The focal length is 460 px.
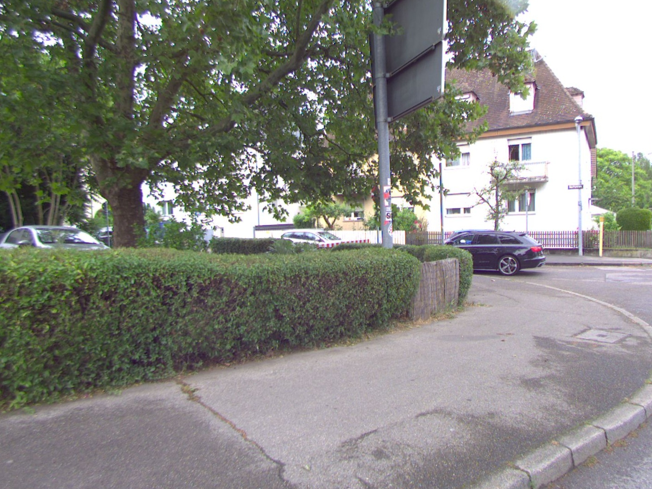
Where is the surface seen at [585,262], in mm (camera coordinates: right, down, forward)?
(10784, 725, 18472)

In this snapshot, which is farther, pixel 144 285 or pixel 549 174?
pixel 549 174

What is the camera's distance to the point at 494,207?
2356 cm

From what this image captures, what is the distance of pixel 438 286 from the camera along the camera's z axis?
7.28 meters

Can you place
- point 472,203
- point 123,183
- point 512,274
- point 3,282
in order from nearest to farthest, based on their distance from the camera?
point 3,282 → point 123,183 → point 512,274 → point 472,203

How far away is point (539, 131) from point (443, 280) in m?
21.2

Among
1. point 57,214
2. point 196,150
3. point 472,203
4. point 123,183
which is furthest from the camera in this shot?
point 472,203

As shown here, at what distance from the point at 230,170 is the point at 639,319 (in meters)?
9.49

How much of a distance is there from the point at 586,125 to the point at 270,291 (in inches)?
977

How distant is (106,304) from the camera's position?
12.0 feet

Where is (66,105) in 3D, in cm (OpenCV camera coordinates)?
(-367, -190, 662)

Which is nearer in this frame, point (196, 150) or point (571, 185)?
point (196, 150)

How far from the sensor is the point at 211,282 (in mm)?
4230

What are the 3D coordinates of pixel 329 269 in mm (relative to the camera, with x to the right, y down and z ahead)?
(45, 258, 4999)

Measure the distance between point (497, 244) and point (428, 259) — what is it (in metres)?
8.10

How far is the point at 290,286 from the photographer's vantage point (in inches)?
187

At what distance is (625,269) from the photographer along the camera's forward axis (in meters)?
16.0

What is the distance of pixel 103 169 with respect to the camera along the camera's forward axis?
31.1ft

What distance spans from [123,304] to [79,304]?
0.32m

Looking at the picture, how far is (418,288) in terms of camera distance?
636cm

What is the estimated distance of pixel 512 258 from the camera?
48.7 ft

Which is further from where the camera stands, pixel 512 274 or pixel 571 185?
pixel 571 185

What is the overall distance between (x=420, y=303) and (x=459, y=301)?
1.33 m
